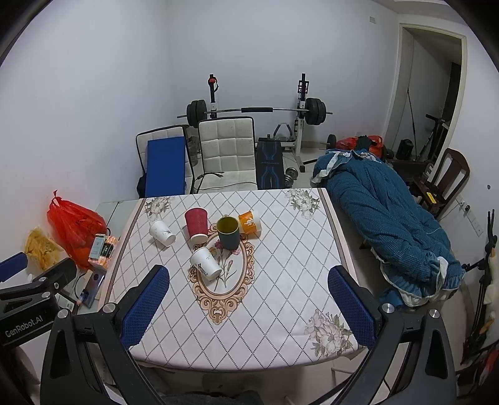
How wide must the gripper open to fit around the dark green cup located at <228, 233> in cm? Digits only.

6.6

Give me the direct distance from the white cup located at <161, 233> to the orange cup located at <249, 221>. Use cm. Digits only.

30.8

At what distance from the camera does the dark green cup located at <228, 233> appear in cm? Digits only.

61.8

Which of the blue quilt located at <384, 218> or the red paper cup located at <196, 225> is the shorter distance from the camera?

red paper cup

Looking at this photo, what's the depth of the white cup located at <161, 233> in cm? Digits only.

62.3

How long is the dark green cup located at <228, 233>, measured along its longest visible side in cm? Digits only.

11.8

